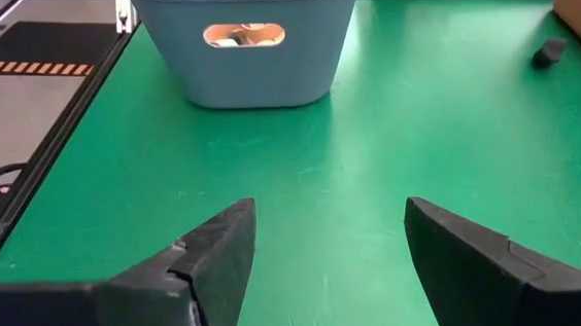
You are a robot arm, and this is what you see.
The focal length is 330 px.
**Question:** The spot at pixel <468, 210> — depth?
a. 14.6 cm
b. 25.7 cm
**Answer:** b. 25.7 cm

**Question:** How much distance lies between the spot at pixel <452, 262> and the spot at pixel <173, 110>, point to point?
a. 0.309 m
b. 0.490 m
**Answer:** a. 0.309 m

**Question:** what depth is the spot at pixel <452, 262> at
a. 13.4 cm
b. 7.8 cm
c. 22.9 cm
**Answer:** b. 7.8 cm

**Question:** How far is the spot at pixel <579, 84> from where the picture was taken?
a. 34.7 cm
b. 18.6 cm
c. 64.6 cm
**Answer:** a. 34.7 cm

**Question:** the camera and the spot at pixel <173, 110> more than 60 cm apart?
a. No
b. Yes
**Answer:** a. No

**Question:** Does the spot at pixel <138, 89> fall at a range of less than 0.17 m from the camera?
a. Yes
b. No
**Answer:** b. No

